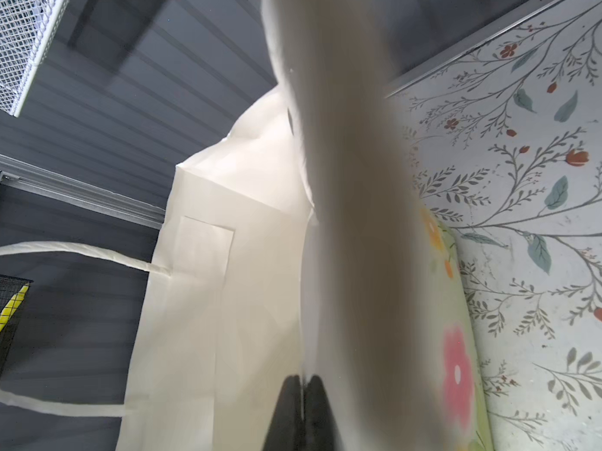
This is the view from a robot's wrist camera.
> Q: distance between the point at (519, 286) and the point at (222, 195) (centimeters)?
28.0
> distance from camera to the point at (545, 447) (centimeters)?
23.4
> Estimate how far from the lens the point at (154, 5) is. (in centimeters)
36.1
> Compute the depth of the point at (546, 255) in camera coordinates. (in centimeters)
26.5
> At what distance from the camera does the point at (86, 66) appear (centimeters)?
43.8
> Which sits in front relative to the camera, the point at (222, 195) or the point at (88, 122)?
point at (222, 195)
